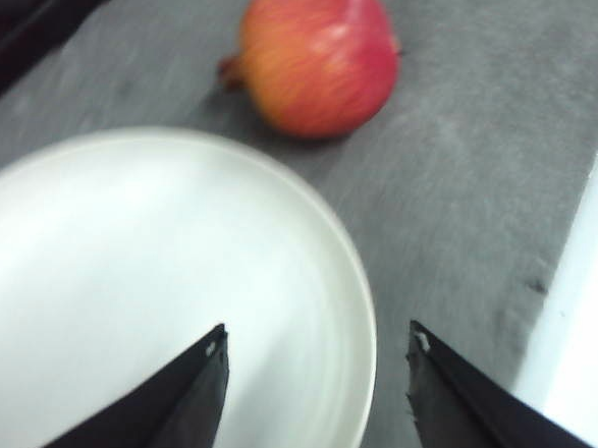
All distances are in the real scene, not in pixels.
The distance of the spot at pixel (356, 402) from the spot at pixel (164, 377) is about 11.8 centimetres.
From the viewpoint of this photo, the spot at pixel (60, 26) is 28.4 centimetres away.
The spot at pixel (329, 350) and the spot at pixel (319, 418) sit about 2.8 centimetres from each other.
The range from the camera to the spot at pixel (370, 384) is 19.2 centimetres.
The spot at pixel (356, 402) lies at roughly 19.1 centimetres from the camera.
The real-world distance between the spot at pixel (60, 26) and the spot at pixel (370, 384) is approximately 26.9 centimetres.
